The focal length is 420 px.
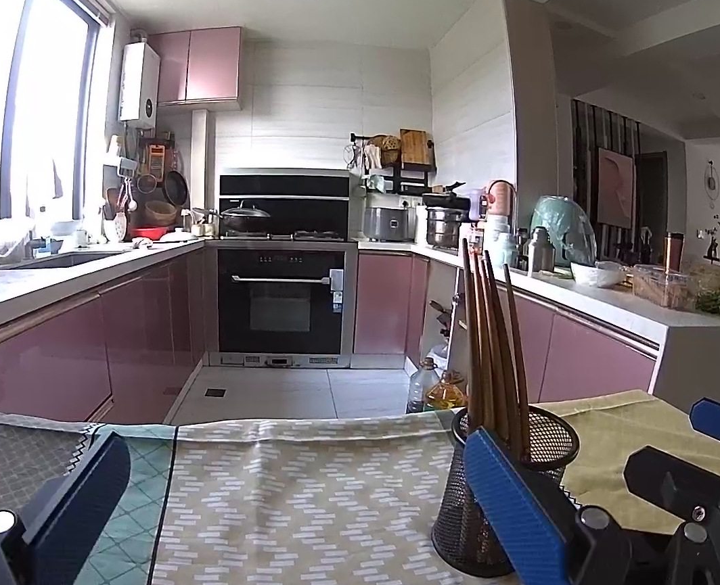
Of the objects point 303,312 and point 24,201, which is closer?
point 24,201

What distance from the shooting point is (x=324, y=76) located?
274.2 centimetres

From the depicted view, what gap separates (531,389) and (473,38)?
78.93 inches

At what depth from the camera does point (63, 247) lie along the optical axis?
1.47 m

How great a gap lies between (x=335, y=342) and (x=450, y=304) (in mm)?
820

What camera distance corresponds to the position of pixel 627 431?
41.5cm

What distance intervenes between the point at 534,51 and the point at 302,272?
71.13 inches

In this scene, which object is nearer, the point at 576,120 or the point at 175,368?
the point at 175,368

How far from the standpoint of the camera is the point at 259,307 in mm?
2415

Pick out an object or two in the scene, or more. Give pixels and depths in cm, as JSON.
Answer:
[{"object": "oven", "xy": [286, 301], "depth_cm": 243.5}]

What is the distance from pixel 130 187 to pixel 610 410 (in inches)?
99.48

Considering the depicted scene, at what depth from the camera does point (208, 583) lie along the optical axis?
7.84 inches

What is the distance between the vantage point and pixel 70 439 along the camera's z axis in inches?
12.06

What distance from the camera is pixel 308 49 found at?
105.61 inches

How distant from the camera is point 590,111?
3.19 meters

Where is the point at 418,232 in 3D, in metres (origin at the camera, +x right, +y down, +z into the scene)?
(0.372, -0.373, 2.592)

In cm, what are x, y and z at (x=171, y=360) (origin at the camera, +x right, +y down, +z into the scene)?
(-84.1, 30.2, 171.9)

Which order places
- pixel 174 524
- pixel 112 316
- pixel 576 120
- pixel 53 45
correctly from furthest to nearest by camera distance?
pixel 576 120 > pixel 53 45 > pixel 112 316 > pixel 174 524
